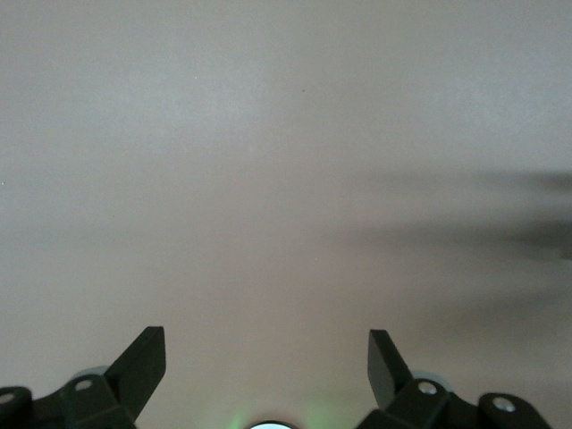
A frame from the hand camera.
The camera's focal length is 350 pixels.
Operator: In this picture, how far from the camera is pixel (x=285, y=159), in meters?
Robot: 0.550
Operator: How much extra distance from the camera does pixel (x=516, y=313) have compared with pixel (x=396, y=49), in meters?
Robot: 0.083
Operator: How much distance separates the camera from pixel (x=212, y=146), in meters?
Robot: 0.552
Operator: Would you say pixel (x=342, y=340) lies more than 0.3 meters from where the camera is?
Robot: yes
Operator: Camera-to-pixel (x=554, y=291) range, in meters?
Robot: 0.574
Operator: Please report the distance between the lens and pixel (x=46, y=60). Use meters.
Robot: 0.536
